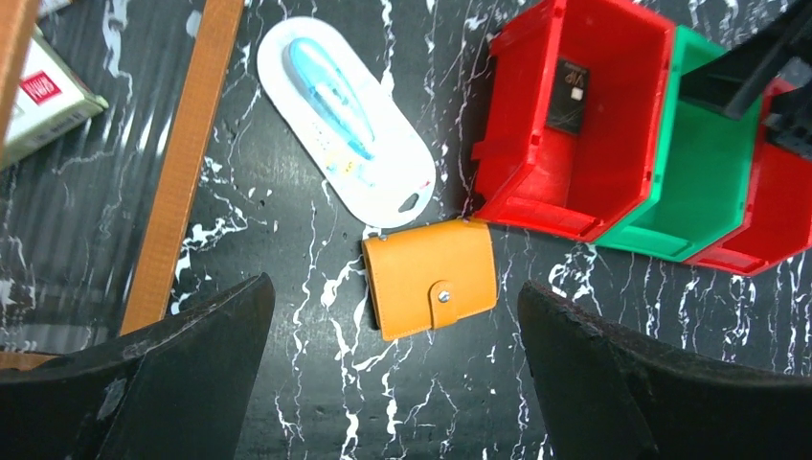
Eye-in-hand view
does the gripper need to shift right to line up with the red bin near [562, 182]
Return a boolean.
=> true
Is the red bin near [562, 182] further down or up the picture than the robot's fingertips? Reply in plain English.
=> In the picture, the red bin near [562, 182] appears further up.
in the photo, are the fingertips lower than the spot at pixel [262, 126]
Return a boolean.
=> True.
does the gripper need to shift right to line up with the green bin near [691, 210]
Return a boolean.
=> true
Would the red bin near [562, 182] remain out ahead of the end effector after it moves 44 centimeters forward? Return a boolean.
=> false
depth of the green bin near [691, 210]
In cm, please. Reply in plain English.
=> The green bin near [691, 210] sits 39.8 centimeters from the camera.
